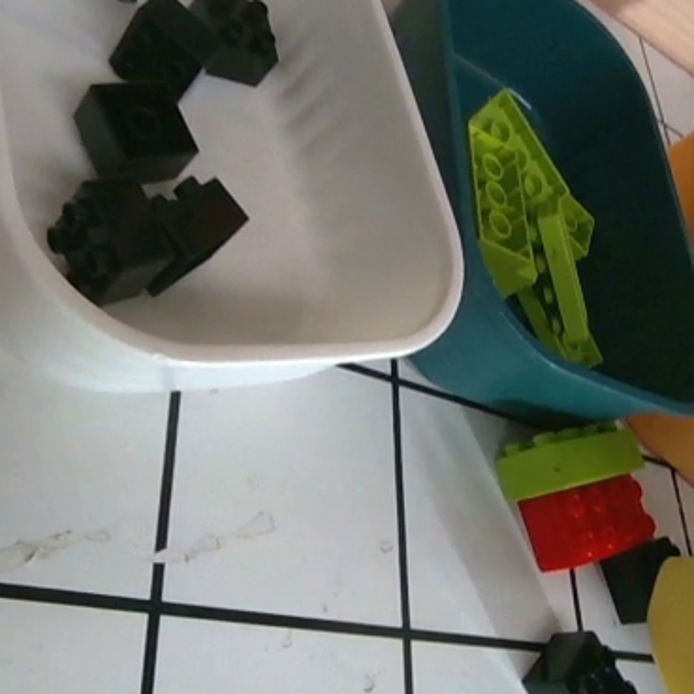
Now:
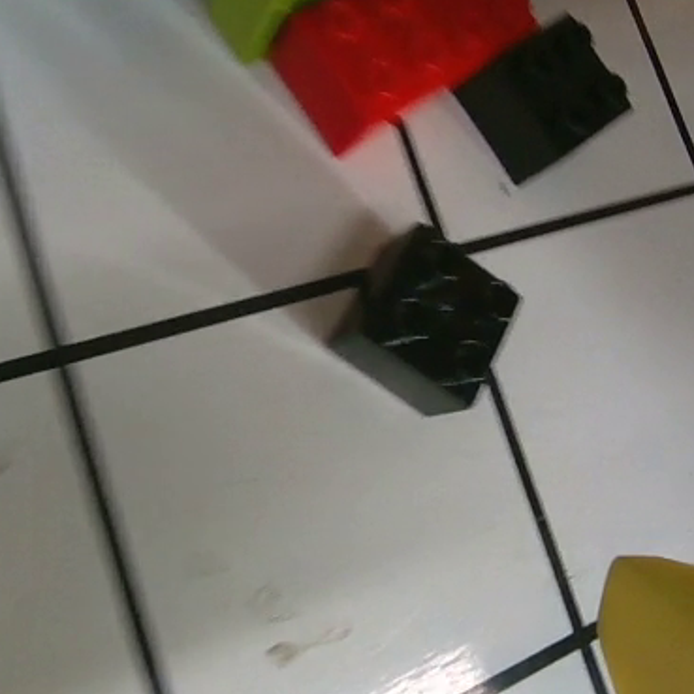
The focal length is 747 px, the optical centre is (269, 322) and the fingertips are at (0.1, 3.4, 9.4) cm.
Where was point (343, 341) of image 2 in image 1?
[532, 682]
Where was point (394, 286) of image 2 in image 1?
[578, 664]
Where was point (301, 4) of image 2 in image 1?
[559, 491]
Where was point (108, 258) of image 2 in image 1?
[434, 585]
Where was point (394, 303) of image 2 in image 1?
[579, 674]
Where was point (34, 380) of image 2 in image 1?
[393, 642]
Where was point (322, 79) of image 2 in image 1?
[553, 531]
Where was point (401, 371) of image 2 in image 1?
out of view
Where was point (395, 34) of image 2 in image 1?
[594, 522]
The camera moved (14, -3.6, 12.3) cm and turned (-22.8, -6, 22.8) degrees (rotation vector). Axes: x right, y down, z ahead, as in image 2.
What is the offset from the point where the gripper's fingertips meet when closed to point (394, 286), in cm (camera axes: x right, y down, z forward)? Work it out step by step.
In image 1: (578, 664)
Lens distortion: small
With the camera's turn undone = (578, 664) rotated by (22.8, 6, -22.8) degrees = (701, 206)
Shift in x = 701 - 394 = 307 px
Pixels from centre = 701 - 269 = 432 px
Depth = (focal length * move right - pixels from centre * move ahead) / shift = (747 * 14 - 432 * 12.3) / 307 = (10458 - 5313.6) / 307 = 5144.4 / 307 = 16.8 cm
Right of the camera = (x - centre x) * depth / focal length = (394 - 269) * 16.8 / 747 = 2.8 cm
Down from the camera = (y - centre y) * depth / focal length = (286 - 322) * 16.8 / 747 = -0.8 cm
From the fingertips = (right, down, depth) - fingertips = (2.8, -0.8, 16.8) - (0.1, 3.4, 9.4) = (2.7, -4.2, 7.4) cm
Is that point where the fingertips would close? no
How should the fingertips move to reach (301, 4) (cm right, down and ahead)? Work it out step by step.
In image 1: (559, 491)
Lens distortion: small
With the camera's turn undone = (559, 491) rotated by (22.8, 6, -22.8) degrees = (645, 46)
Shift in x = 645 - 301 = 344 px
Pixels from centre = 645 - 269 = 376 px
Depth = (focal length * move right - pixels from centre * move ahead) / shift = (747 * 14 - 376 * 12.3) / 344 = (10458 - 4624.8) / 344 = 5833.2 / 344 = 17.0 cm
Right of the camera = (x - centre x) * depth / focal length = (301 - 269) * 17.0 / 747 = 0.7 cm
Down from the camera = (y - centre y) * depth / focal length = (4 - 322) * 17.0 / 747 = -7.2 cm
From the fingertips = (right, down, depth) - fingertips = (0.7, -7.2, 17.0) - (0.1, 3.4, 9.4) = (0.6, -10.6, 7.6) cm
Is that point where the fingertips would close? no
